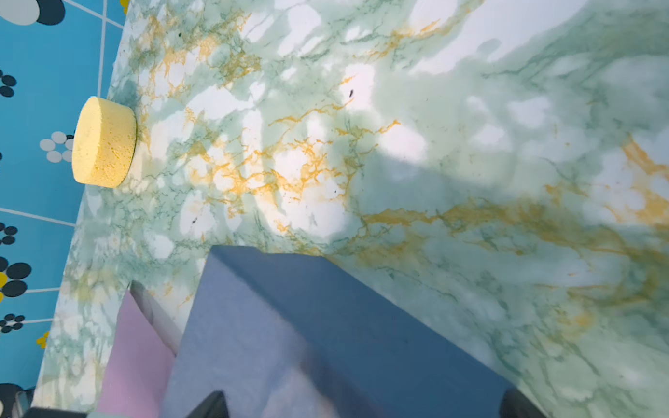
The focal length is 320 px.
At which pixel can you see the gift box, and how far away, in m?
[324,367], 0.102 m

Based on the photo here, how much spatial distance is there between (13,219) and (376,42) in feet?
2.070

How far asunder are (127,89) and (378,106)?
41.0 centimetres

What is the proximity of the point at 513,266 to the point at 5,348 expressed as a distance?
2.605ft

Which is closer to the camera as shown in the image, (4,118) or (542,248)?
(542,248)

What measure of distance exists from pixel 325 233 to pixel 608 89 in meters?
0.156

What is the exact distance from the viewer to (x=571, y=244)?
0.124m

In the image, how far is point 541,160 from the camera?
13.5cm

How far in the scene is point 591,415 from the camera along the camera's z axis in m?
0.112

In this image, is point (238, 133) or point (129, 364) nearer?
point (238, 133)

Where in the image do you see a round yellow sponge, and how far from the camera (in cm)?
[104, 142], 39.6 cm

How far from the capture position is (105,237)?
446 millimetres

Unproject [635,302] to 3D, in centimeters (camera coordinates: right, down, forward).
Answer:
(11.1, 3.2, 10.8)

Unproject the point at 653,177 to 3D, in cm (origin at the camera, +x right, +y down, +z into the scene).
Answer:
(11.9, -1.1, 11.0)

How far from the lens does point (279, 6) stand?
0.889ft

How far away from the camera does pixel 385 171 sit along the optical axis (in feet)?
0.608

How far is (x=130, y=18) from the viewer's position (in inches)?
19.16

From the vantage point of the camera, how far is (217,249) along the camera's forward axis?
0.151 m

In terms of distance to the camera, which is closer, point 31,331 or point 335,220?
point 335,220
